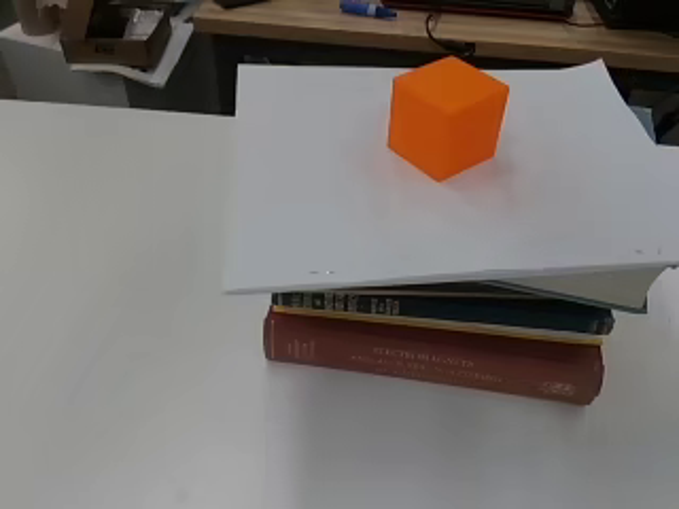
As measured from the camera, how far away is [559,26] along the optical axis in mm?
1187

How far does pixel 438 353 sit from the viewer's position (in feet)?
1.52

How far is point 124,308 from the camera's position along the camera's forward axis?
21.18 inches

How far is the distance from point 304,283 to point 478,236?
102 mm

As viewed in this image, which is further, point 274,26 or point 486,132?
point 274,26

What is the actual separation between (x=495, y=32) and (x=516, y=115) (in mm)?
797

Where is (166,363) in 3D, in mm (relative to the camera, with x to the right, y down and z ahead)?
(-136, 84, 499)

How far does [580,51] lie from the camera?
1131 mm

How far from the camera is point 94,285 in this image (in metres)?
0.56

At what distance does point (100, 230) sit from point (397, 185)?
1.104 ft

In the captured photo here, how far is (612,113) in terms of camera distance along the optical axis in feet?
1.48

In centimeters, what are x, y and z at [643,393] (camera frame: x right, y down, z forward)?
(22.5, 10.4, 48.5)

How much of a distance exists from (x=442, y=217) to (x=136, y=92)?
1368 mm

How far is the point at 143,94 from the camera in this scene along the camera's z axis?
1582 millimetres

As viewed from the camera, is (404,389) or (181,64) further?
(181,64)

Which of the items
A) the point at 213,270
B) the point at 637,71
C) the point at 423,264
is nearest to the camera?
the point at 423,264

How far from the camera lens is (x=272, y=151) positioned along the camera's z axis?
41.3 centimetres

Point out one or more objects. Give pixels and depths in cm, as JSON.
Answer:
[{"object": "orange cube", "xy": [446, 117], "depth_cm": 36.8}]
